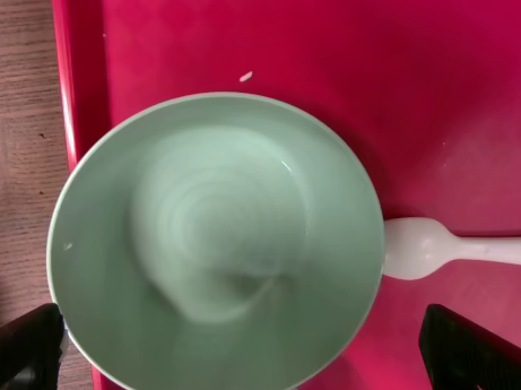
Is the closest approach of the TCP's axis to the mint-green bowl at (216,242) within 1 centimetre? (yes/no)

no

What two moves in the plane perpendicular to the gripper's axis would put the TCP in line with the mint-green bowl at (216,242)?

left: 1.3 centimetres; down: 2.6 centimetres

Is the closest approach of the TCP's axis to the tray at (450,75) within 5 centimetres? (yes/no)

no

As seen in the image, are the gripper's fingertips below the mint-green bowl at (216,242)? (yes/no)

yes

